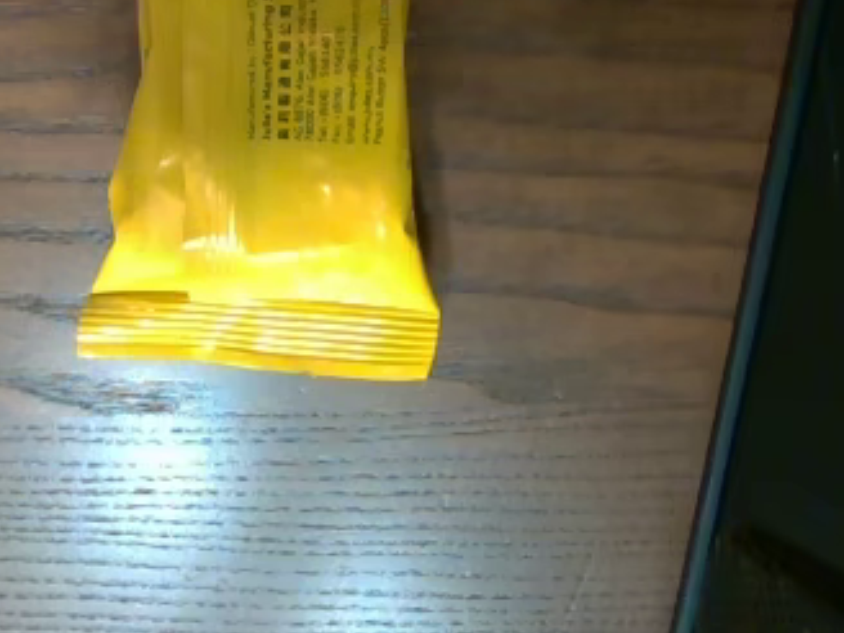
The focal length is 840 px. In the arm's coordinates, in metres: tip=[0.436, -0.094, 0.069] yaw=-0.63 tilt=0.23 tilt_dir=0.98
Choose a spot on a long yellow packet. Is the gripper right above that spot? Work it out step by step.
Long yellow packet: at (261, 276)
Spot straight below the gripper: (303, 376)
Gap right in the image: about -0.007 m
Gap up in the image: about 0.020 m
Image right, in the arm's axes = (cos(yaw), sin(yaw)) = (cos(-0.63), sin(-0.63)) = (0.808, -0.589)
Image up, in the arm's axes = (-sin(yaw), cos(yaw)) = (0.589, 0.808)
Move = gap right * image right + gap up * image up = -0.007 * (0.808, -0.589) + 0.020 * (0.589, 0.808) = (0.006, 0.020) m
Target = tip + move = (0.436, -0.094) + (0.006, 0.020) = (0.442, -0.074) m
Length of the move = sqrt(0.006^2 + 0.020^2) = 0.021 m
Lined up (within 0.02 m)? 0.021 >= 0.02, so no
